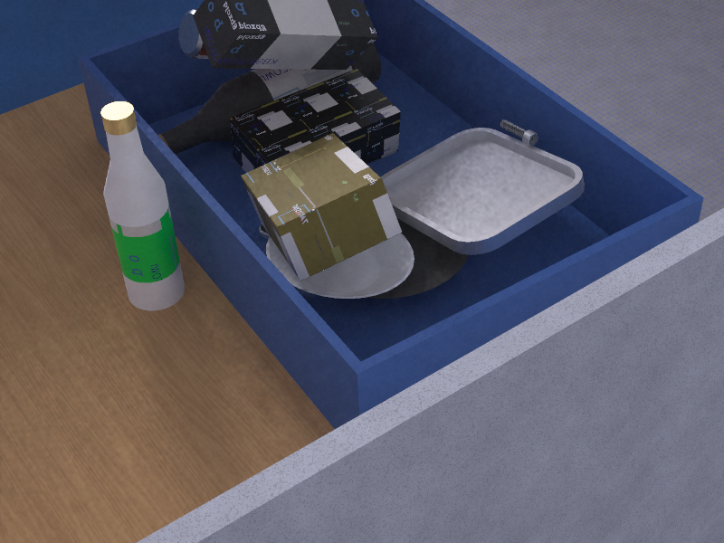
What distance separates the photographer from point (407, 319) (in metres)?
1.162

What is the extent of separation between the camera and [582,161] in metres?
1.235

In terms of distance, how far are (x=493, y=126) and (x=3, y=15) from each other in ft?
2.223

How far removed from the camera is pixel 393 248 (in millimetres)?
1193

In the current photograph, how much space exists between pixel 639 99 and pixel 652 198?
167.9 cm

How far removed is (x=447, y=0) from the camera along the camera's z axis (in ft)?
10.271

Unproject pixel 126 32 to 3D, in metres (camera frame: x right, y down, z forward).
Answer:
(-0.341, -0.346, 1.650)

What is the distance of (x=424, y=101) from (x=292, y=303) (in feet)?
1.660

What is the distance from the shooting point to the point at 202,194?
1.136 m

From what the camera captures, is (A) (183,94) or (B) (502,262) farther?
(A) (183,94)

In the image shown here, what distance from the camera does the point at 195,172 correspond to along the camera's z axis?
1.353m

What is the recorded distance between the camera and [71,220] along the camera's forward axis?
4.268 ft

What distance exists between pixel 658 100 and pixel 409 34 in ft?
4.813

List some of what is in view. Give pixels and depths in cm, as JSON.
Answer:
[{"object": "bolt", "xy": [527, 136], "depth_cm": 123.7}, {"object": "box", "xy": [316, 119], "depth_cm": 131.1}]

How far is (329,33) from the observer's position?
4.169ft

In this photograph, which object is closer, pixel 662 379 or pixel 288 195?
pixel 662 379

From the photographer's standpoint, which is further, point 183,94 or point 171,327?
point 183,94

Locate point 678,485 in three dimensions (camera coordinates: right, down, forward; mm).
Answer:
(279, 189, 1007)
